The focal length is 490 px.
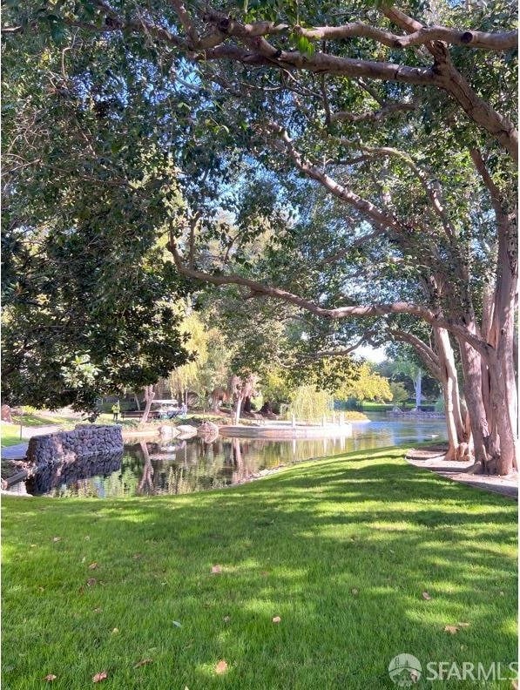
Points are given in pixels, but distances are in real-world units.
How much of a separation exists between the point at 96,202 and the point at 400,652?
4773mm

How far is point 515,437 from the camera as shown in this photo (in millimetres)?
8734

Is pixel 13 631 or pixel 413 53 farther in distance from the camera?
pixel 413 53

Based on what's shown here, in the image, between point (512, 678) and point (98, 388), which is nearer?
point (512, 678)

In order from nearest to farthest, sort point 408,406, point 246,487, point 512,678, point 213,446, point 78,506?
point 512,678
point 78,506
point 246,487
point 213,446
point 408,406

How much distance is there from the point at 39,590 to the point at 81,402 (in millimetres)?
3637

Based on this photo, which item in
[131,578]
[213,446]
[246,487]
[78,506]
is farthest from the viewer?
[213,446]

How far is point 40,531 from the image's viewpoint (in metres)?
5.97

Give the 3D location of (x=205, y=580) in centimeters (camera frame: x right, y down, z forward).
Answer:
(-43, 186, 387)

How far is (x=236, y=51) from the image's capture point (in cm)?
403

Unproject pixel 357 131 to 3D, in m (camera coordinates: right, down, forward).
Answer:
(1.17, -2.55, 5.88)

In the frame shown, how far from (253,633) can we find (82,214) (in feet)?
13.8

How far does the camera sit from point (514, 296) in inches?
341

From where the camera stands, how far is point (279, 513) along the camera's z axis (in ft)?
21.6

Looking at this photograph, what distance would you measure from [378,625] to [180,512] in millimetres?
4403

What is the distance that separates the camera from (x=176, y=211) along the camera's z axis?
603cm

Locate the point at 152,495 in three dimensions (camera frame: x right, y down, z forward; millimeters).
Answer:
(-2585, 3625, 11844)

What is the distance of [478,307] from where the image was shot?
1109 cm

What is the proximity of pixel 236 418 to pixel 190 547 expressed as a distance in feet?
86.5

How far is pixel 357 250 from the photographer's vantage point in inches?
336

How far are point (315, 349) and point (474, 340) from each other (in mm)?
4135

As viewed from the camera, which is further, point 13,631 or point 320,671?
point 13,631

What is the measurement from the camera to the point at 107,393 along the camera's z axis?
7.13 m
